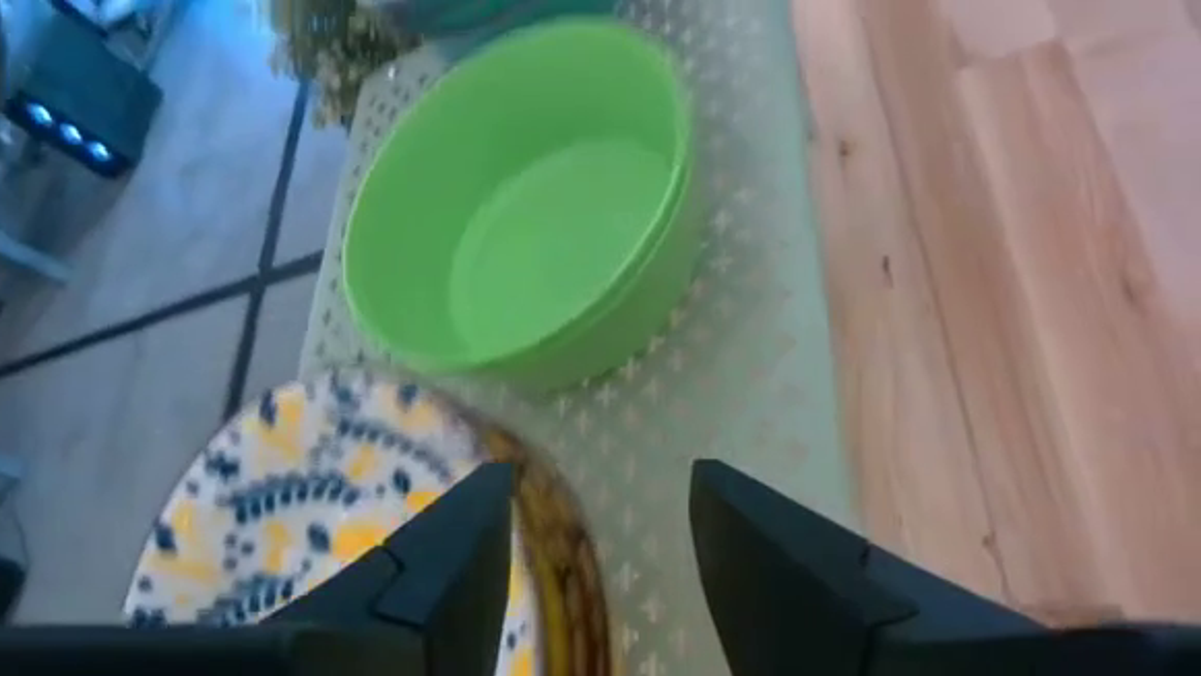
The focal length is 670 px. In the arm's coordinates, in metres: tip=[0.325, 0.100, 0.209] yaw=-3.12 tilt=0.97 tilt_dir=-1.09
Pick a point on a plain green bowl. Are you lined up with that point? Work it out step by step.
Plain green bowl: at (513, 224)
Spot straight below the gripper: (861, 636)
Gap right in the picture ≈ -0.064 m
Gap up in the picture ≈ 0.129 m
Picture right, in the arm's axes = (cos(yaw), sin(yaw)) = (cos(-3.12), sin(-3.12)) = (-1.000, -0.022)
Picture up, in the arm's axes = (-sin(yaw), cos(yaw)) = (0.022, -1.000)
Move = gap right · picture right + gap up · picture up = -0.064 · (-1.000, -0.022) + 0.129 · (0.022, -1.000) = (0.067, -0.128) m
New position = tip + move = (0.325, 0.100) + (0.067, -0.128) = (0.392, -0.028) m
Distance to move = √(0.067² + (-0.128)²) = 0.144 m
Lined up (within 0.02 m)? 0.144 ≥ 0.02, so no
